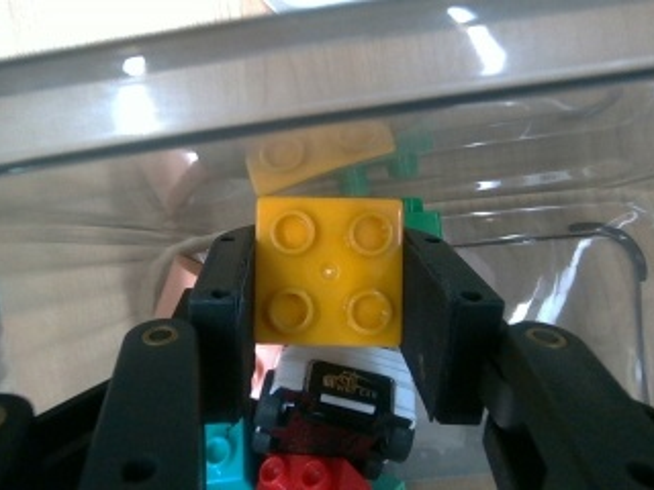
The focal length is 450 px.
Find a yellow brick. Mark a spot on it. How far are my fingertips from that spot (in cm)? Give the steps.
Where the fingertips would meet: pixel (316, 270), depth ≈ 11.2 cm
Yellow brick: pixel (328, 239), depth ≈ 10.2 cm
Ahead = object depth - fingertip depth = 10.2 - 11.2 = -1.0 cm
Right of the fingertips ≈ 0.2 cm
Down from the fingertips ≈ -0.7 cm
Distance = sqrt(ahead^2 + right^2 + down^2) = sqrt((-1.0)^2 + 0.2^2 + (-0.7)^2) = 1.2 cm
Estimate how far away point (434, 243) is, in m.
0.094
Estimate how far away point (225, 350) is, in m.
0.076
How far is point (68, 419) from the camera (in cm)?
6.5
